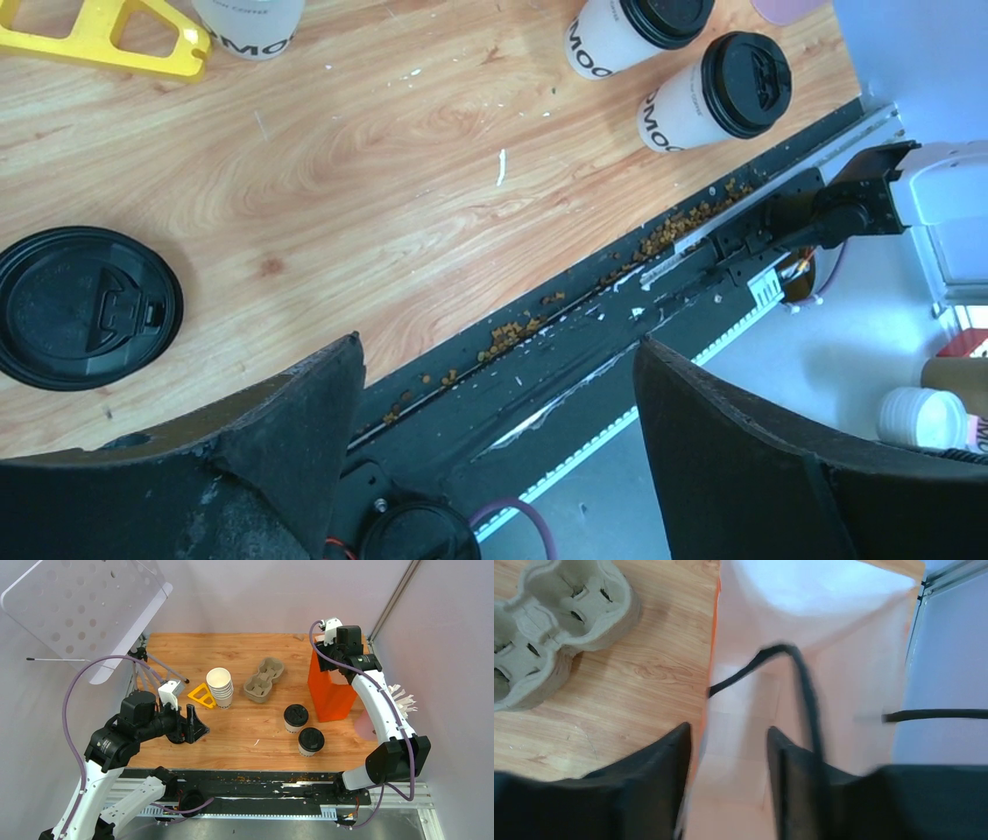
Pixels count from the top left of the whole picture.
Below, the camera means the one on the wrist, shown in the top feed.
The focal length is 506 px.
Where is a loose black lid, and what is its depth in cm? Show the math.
Pixel: (84, 306)
Endpoints: (91, 226), (91, 389)
Apparent size = 389 - 226 = 163 px
True size ~ 9.3 cm
Distance from the camera = focal length * true size / apparent size = 506 * 9.3 / 163 = 28.9 cm
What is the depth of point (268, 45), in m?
0.34
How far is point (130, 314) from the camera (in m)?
0.29
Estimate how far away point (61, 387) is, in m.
0.27
